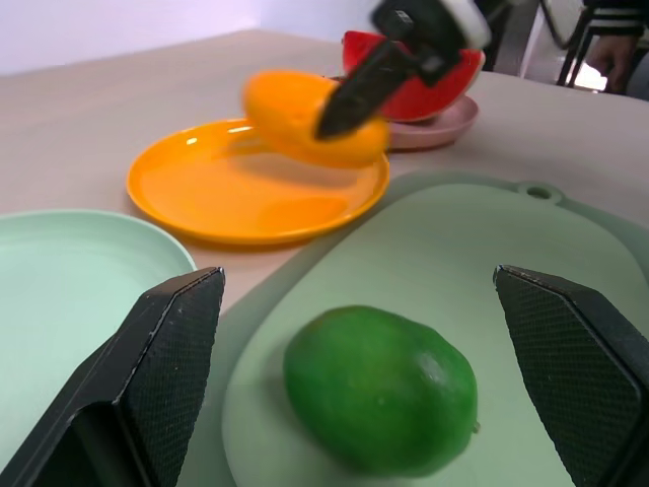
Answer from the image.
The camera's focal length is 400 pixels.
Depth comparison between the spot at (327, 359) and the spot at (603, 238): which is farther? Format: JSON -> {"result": "spot at (603, 238)"}
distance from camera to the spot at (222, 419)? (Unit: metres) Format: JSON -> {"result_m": 0.142}
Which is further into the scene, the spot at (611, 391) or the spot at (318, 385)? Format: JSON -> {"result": "spot at (318, 385)"}
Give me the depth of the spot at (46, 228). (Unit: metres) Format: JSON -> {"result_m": 0.222}
